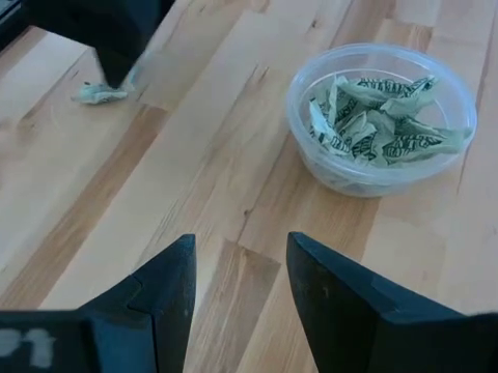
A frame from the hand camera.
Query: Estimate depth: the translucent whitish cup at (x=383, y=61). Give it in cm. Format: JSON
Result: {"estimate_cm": 22.5}
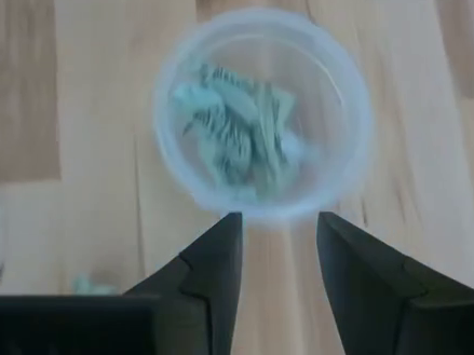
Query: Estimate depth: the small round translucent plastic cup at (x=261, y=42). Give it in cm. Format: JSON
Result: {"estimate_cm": 19.1}
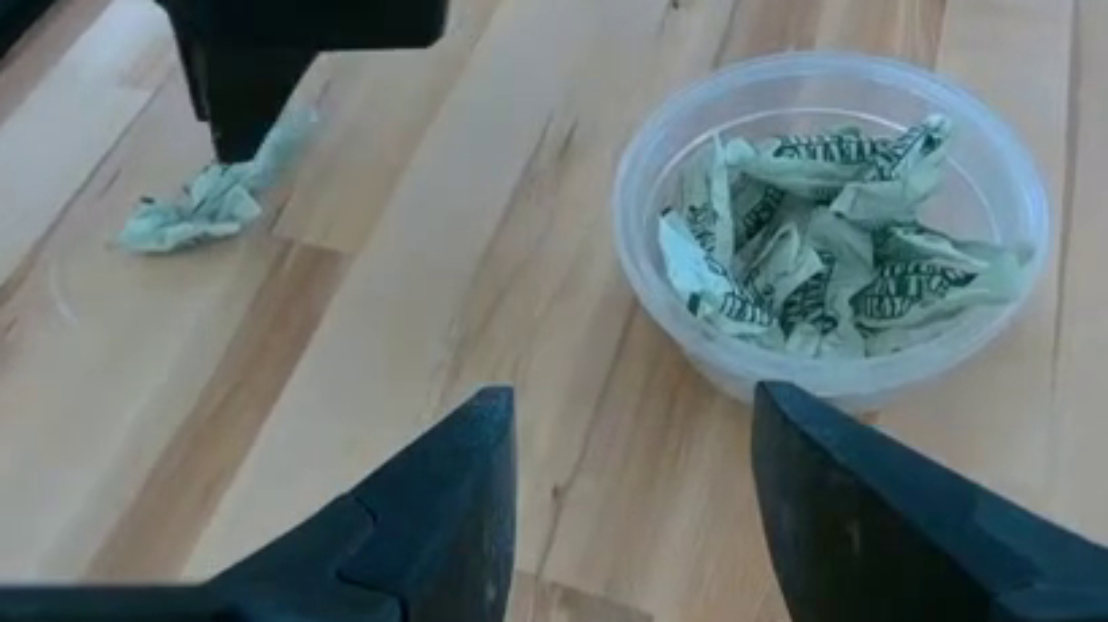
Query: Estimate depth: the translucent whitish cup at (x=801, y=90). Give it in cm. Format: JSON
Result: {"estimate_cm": 25.2}
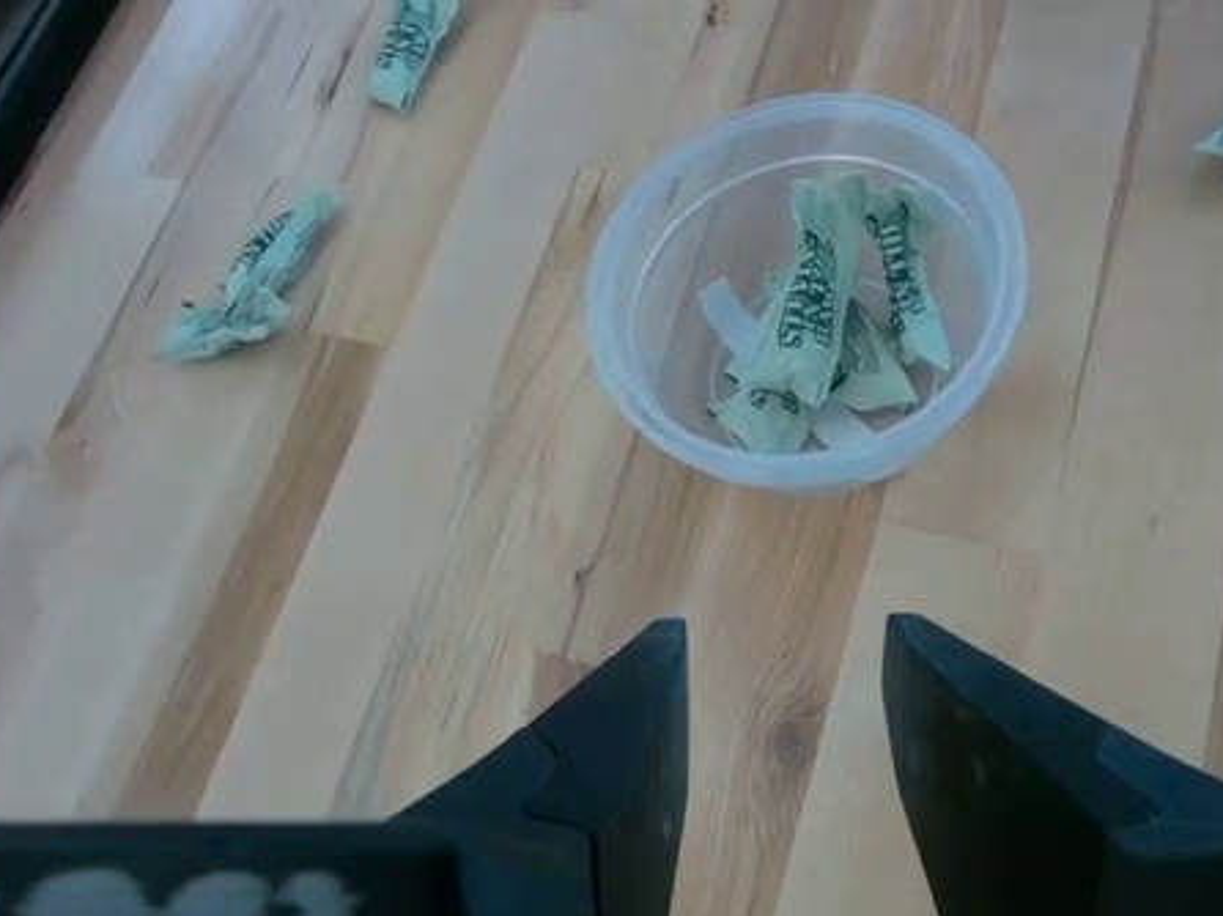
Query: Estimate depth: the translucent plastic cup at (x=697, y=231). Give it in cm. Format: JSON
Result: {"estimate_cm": 24.9}
